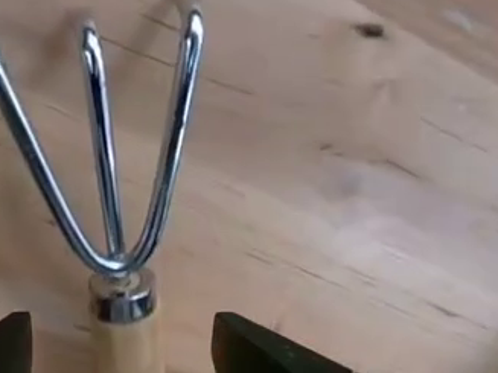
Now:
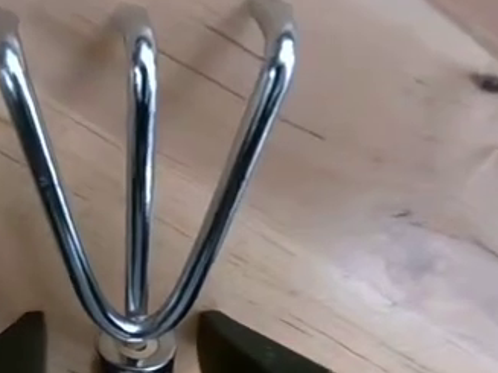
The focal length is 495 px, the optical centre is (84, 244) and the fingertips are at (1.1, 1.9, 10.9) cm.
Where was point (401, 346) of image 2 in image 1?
[348, 262]
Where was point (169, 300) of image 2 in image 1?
[141, 238]
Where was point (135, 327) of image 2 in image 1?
[118, 264]
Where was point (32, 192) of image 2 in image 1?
[18, 169]
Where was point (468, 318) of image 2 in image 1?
[394, 230]
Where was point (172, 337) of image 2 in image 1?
[149, 269]
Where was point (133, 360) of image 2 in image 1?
[121, 293]
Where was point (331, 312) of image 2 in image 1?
[284, 241]
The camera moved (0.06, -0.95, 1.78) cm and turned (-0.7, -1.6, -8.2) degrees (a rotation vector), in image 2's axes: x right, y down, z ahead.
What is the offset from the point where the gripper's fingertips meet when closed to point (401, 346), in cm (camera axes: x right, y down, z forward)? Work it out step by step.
Match in image 1: (348, 262)
Lens distortion: small
With the camera's turn undone = (348, 262) rotated by (0.7, 1.6, 8.2) degrees = (361, 295)
Parallax in y = 295 - 346 = -51 px
Pixels from centre = 295 - 244 = 51 px
Depth = (focal length · move down - pixels from centre · move ahead) / parallax = (495 · (-0.95) - 51 · 1.78) / (-51) = (-470.25 - 90.78) / (-51) = -561.03 / (-51) = 11.0 cm
Right of the camera = (x - centre x) · depth / focal length = (401 - 84) · 11.0 / 495 = 7.0 cm
Down from the camera = (y - centre y) · depth / focal length = (346 - 244) · 11.0 / 495 = 2.3 cm
From the fingertips = (right, down, depth) - fingertips = (7.0, 2.3, 11.0) - (1.1, 1.9, 10.9) = (5.9, 0.4, 0.1) cm
Between the fingers? no
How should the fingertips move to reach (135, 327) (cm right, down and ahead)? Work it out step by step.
Match in image 1: (118, 264)
Lens distortion: small
With the camera's turn undone = (118, 264) rotated by (0.7, 1.6, 8.2) degrees = (129, 264)
Parallax in y = 264 - 327 = -63 px
Pixels from centre = 264 - 244 = 20 px
Depth = (focal length · move down - pixels from centre · move ahead) / parallax = (495 · (-0.95) - 20 · 1.78) / (-63) = (-470.25 - 35.6) / (-63) = -505.85 / (-63) = 8.0 cm
Right of the camera = (x - centre x) · depth / focal length = (135 - 84) · 8.0 / 495 = 0.8 cm
Down from the camera = (y - centre y) · depth / focal length = (327 - 244) · 8.0 / 495 = 1.3 cm
From the fingertips = (right, down, depth) - fingertips = (0.8, 1.3, 8.0) - (1.1, 1.9, 10.9) = (-0.3, -0.6, -2.9) cm
Between the fingers? maybe
